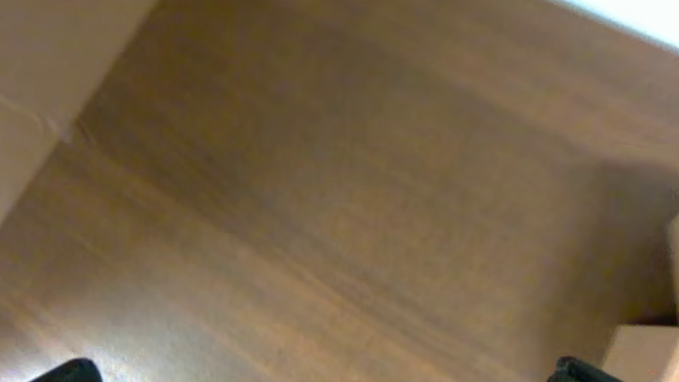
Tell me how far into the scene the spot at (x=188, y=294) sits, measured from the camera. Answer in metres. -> 0.491 metres
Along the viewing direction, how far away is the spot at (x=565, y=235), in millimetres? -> 464 millimetres
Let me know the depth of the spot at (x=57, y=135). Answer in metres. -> 0.559 metres
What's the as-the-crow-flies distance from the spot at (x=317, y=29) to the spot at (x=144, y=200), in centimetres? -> 28.5 centimetres
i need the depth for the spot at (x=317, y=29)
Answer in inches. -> 21.9 inches
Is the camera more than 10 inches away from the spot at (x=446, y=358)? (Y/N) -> Y
